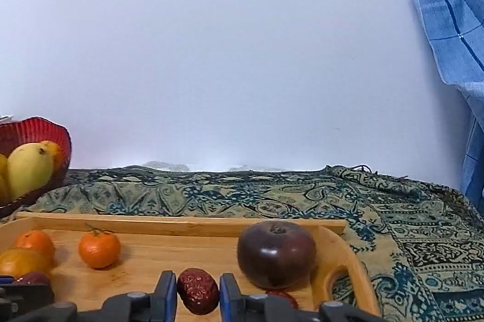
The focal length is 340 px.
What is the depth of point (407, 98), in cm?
55.8
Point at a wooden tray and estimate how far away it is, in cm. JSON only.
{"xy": [155, 244], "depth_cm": 34.8}
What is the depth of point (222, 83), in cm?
61.9
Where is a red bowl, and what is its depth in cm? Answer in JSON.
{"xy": [4, 137], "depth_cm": 58.5}
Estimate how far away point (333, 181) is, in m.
0.520
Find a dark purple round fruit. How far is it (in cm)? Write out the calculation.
Location: (277, 253)
Endpoints: (237, 254), (316, 254)
Size in pixels = 316 - 237 = 79 px
Real size ≈ 6.4 cm
Distance from the camera = focal length · real size / size in pixels = 340 · 6.4 / 79 = 27.5 cm
